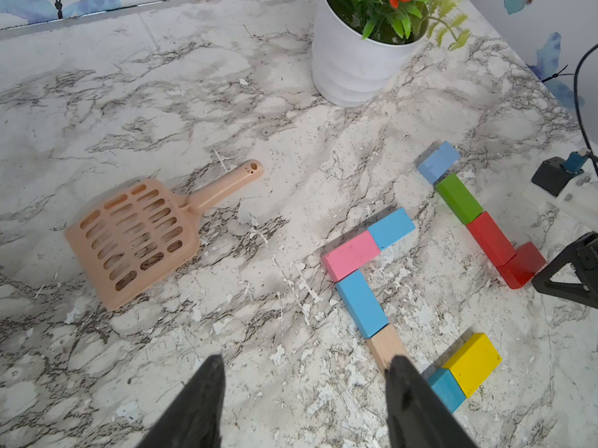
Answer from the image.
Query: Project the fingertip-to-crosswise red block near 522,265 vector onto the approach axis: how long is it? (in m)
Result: 0.230
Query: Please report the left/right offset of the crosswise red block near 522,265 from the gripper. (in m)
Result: right by 0.269
